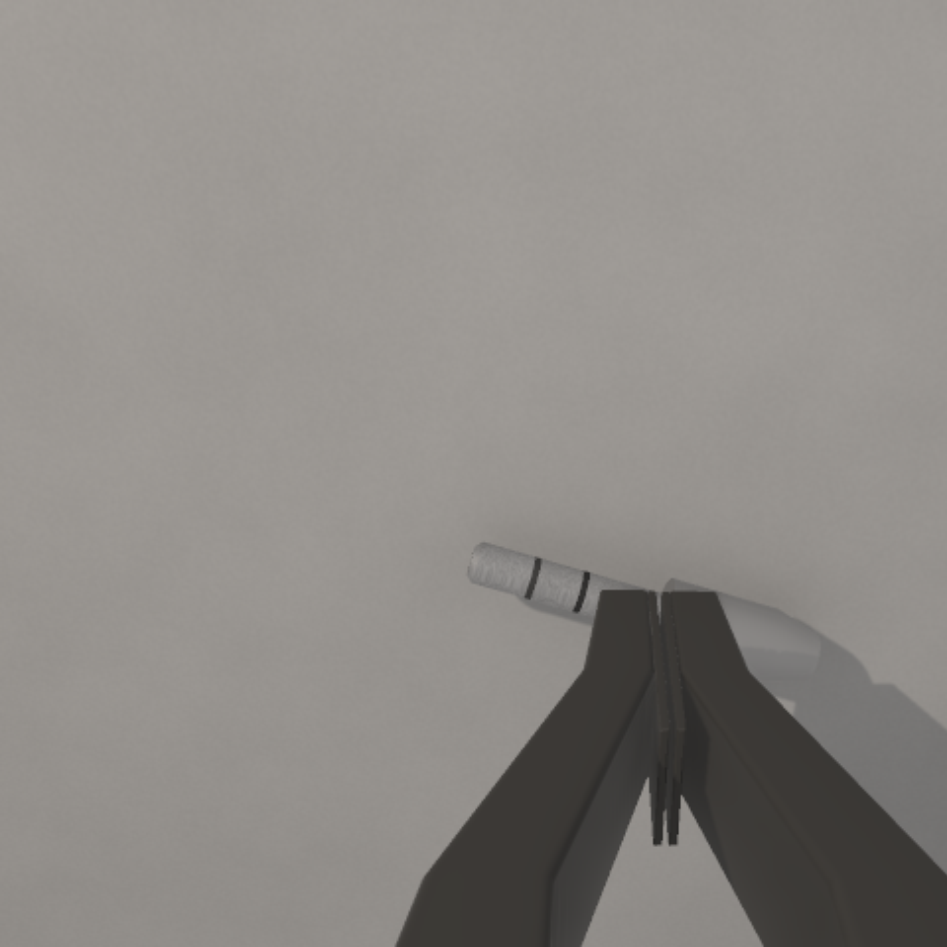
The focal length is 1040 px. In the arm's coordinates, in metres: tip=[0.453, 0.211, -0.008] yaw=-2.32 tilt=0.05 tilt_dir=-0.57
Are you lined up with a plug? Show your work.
Plug: pixel (577, 590)
Going straight down, the gripper lands at: (647, 555)
Offset right in the picture ≈ -0.011 m
Offset up in the picture ≈ -0.002 m
Picture right, in the arm's axes = (cos(yaw), sin(yaw)) = (cos(-2.32), sin(-2.32)) = (-0.681, -0.732)
Picture up, in the arm's axes = (-sin(yaw), cos(yaw)) = (0.732, -0.681)
Move = offset right · picture right + offset up · picture up = -0.011 · (-0.681, -0.732) + (-0.002) · (0.732, -0.681) = (0.006, 0.009) m
Target = tip + move = (0.453, 0.211) + (0.006, 0.009) = (0.459, 0.220) m
Distance to move = √(0.006² + 0.009²) = 0.011 m
Lined up (within 0.02 m)? 0.011 < 0.02, so yes
